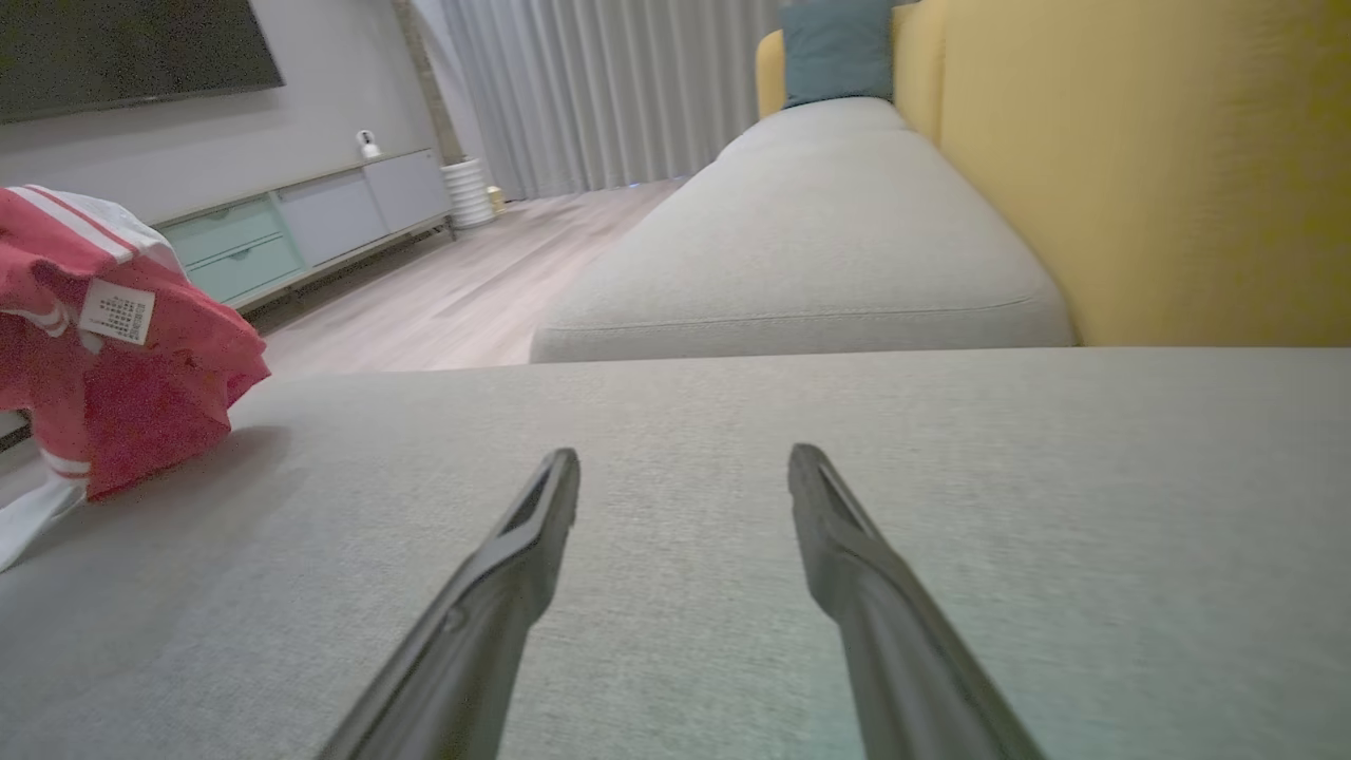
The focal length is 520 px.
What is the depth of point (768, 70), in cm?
232.8
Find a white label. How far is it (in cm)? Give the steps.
Pixel: (117, 311)
Edges: (110, 337), (124, 287)
Size in pixels = sqrt((124 - 110)^2 + (337 - 287)^2) = 52 px
Physical size ≈ 2.6 cm
Distance = focal length * physical size / size in pixels = 520 * 2.6 / 52 = 26.0 cm
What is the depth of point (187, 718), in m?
0.177
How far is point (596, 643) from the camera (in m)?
0.169
